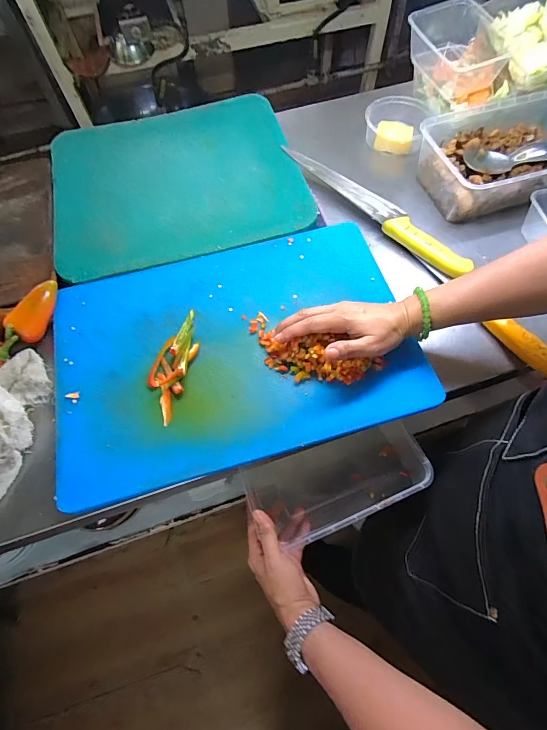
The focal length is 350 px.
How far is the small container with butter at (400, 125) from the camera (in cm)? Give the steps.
Edges: (364, 115), (428, 115)
Physical span ≈ 11.4 cm
Span in the image = 428 - 364 = 64 px
Distance from the camera = focal length · physical span / span in the image = 350 · 11.4 / 64 = 62.3 cm
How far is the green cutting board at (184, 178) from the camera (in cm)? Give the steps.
Edges: (53, 247), (309, 188)
Physical span ≈ 42.7 cm
Span in the image = √((309 - 53)² + (247 - 188)²) = 263 px
Distance from the camera = focal length · physical span / span in the image = 350 · 42.7 / 263 = 56.8 cm
